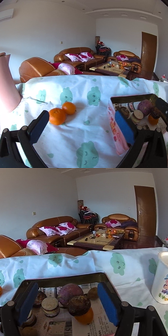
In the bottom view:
more distant: the dark fruit at column 79, row 305 or the spot at column 151, row 264: the spot at column 151, row 264
est. distance the orange at column 85, row 316 to the dark fruit at column 79, row 305: 0.03 metres
shallower of the orange at column 85, row 316 and the spot at column 79, row 209: the orange at column 85, row 316
